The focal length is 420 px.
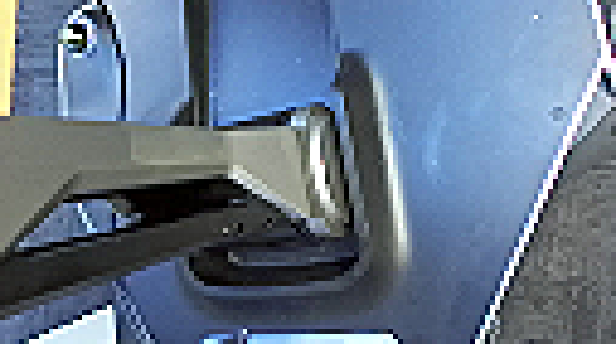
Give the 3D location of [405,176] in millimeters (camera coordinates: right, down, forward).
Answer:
(94, 5, 410)

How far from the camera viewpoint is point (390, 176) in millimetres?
416

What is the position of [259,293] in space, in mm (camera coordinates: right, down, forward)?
(-51, 127, 452)

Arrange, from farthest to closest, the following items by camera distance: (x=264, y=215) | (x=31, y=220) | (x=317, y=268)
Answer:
(x=317, y=268) > (x=264, y=215) > (x=31, y=220)

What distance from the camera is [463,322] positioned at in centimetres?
38.5

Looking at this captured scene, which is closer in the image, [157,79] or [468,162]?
[468,162]

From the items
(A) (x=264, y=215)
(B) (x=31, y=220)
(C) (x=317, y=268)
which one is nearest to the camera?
(B) (x=31, y=220)

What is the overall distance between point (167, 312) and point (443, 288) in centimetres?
33.6

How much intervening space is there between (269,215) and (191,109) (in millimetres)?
242

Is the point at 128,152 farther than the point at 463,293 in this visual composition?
No

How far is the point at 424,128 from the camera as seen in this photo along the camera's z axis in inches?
15.98

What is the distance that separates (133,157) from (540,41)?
350mm

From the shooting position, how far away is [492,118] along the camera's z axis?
0.382 metres

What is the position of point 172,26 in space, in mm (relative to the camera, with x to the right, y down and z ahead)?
(-176, -189, 542)

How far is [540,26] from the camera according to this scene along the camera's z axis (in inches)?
14.56

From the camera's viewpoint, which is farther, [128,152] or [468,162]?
[468,162]

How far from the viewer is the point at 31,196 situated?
18.2 cm

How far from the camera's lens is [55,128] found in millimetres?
199

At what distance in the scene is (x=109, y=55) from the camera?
0.573 meters

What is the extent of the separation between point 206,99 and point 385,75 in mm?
237

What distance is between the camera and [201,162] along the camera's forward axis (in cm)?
27.9

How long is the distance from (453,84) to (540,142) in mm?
93

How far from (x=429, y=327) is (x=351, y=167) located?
0.165 meters
